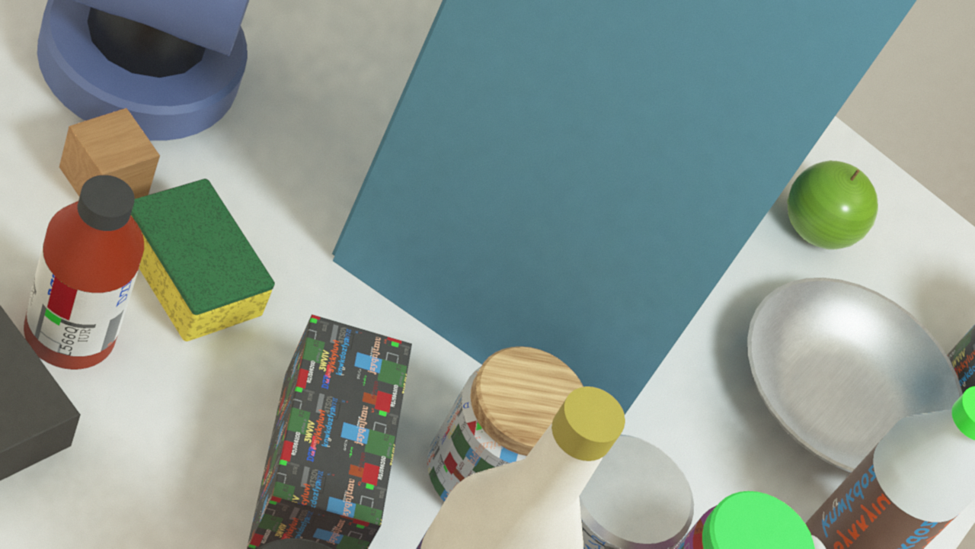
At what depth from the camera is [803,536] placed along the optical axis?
3.690 ft

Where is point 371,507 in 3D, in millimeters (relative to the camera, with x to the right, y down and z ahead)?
(-66, 132, 1093)

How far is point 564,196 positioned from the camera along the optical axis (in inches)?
44.77

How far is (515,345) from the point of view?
48.79 inches

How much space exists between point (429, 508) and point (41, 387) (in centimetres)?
24.8

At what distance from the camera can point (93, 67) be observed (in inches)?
49.76

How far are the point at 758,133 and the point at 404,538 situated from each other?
0.334 m

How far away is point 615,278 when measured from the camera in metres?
1.158

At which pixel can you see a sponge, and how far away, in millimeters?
(199,260), 1198 millimeters

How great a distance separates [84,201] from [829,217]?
1.873 feet

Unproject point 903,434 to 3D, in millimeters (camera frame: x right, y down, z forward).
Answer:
(250, 96, 1154)

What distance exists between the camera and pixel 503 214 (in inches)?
46.13

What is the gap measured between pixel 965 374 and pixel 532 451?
0.544m

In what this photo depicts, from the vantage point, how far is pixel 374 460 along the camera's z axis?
3.651 ft

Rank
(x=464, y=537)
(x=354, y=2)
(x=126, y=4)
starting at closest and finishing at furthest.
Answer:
(x=464, y=537), (x=126, y=4), (x=354, y=2)

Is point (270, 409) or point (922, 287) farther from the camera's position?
point (922, 287)

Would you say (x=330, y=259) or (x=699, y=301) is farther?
(x=330, y=259)

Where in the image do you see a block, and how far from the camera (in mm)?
[110,152], 1217 mm

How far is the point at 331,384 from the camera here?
113.5 centimetres
